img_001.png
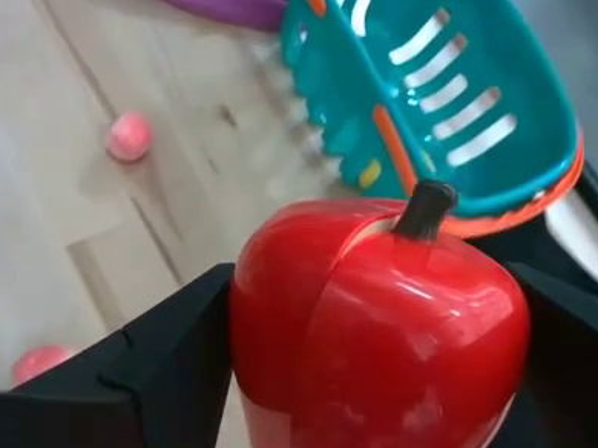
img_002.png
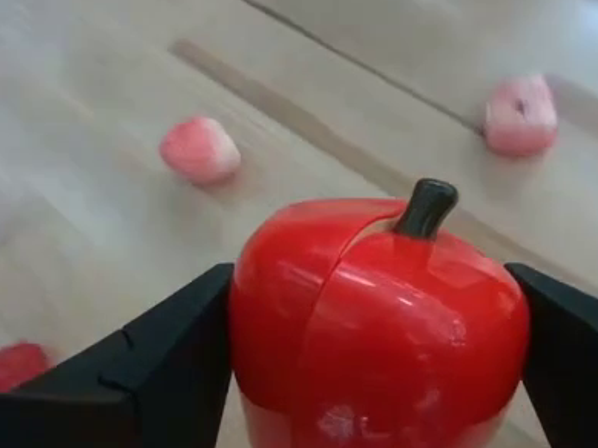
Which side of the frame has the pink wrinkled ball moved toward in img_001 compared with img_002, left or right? left
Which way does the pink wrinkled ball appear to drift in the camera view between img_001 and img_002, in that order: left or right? right
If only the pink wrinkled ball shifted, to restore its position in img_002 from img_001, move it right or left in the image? right
